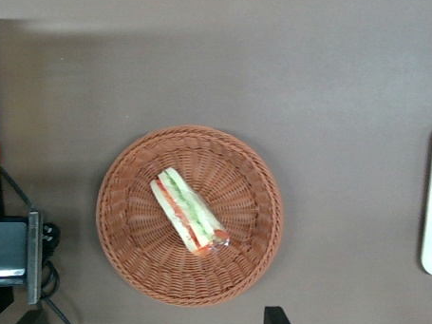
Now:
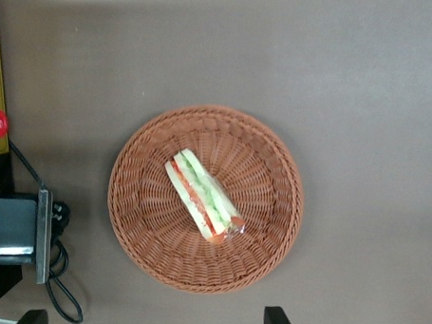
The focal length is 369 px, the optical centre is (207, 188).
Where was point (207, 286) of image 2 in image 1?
[195, 299]
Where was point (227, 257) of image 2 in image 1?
[214, 270]
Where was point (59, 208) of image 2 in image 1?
[49, 229]
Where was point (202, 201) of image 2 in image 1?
[186, 216]
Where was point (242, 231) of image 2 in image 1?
[227, 244]
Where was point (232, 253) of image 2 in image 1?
[218, 265]
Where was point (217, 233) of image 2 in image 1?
[202, 246]
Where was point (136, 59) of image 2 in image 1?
[119, 84]
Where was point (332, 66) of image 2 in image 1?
[304, 84]
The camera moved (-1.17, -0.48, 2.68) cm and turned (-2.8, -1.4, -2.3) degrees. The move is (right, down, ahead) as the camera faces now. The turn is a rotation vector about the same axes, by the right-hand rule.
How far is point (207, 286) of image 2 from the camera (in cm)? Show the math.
In image 1: (195, 299)
Lens distortion: small
With the camera's turn undone = (195, 299) rotated by (2.8, 1.4, 2.3) degrees = (200, 279)
Parallax in x = 200 - 207 = -7 px, too small to triangulate
Estimated depth ≈ 58.8 cm
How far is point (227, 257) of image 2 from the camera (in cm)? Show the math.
In image 1: (214, 270)
Lens distortion: small
With the camera's turn undone = (214, 270) rotated by (2.8, 1.4, 2.3) degrees = (220, 252)
Parallax in x = 220 - 227 = -7 px, too small to triangulate
Estimated depth ≈ 61.0 cm
